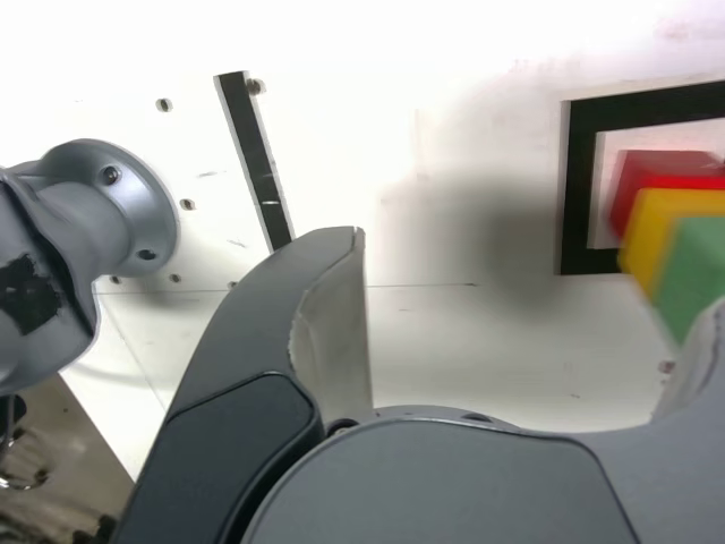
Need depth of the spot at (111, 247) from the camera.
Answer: Roughly 28.8 centimetres.
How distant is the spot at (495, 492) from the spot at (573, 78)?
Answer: I'd say 22.9 centimetres.
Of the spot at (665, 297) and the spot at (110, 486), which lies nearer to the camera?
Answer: The spot at (665, 297), by the look of it.
